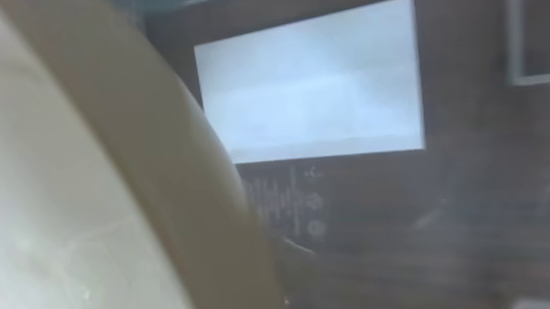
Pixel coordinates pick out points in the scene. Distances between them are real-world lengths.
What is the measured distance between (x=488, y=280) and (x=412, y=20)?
131 mm

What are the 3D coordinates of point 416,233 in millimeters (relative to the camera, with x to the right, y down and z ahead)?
(73, 41, 224)

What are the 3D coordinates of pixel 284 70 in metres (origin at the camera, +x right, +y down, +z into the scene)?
(0.005, -0.046, 0.242)

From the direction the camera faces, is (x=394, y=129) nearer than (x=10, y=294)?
No

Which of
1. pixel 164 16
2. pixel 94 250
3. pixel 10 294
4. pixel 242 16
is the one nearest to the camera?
pixel 94 250

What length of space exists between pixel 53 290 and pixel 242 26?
6.68 inches

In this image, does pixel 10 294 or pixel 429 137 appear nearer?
pixel 10 294

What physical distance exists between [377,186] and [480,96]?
65mm

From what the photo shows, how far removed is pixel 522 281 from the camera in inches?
8.08

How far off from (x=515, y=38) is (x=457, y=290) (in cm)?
12.3

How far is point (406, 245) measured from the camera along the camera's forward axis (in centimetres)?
22.7

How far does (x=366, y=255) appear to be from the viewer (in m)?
0.237

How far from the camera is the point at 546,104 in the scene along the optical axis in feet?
0.628

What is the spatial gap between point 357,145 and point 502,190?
0.236 ft

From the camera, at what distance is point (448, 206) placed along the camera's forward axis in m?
0.215

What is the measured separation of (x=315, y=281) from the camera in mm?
254

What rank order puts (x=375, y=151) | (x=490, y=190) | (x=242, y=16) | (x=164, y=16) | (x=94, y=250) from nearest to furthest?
(x=94, y=250), (x=490, y=190), (x=375, y=151), (x=242, y=16), (x=164, y=16)

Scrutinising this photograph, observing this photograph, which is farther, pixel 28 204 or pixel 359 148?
pixel 359 148

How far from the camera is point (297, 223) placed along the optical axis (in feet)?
0.828

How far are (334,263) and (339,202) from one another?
3.7 cm

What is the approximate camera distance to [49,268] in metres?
0.134

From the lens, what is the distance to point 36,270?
5.41 inches

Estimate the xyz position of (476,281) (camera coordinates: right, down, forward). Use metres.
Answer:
(0.101, 0.063, 0.214)
